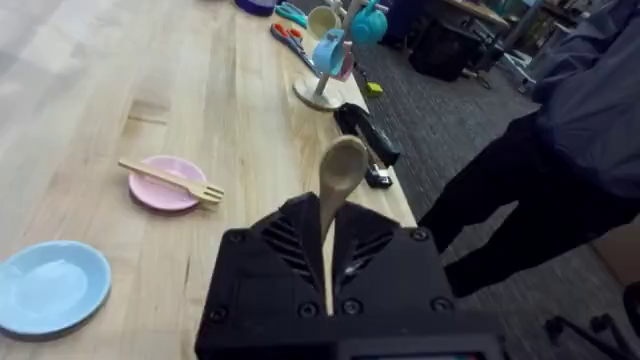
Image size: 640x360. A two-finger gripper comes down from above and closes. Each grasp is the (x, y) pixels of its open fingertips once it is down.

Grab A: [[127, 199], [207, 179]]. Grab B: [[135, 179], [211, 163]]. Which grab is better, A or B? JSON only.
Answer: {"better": "A", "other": "finger_hits_object"}

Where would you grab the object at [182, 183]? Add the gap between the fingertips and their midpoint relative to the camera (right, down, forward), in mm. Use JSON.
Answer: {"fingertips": [[126, 197], [207, 179]], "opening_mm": 90, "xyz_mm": [-171, 14, 405]}

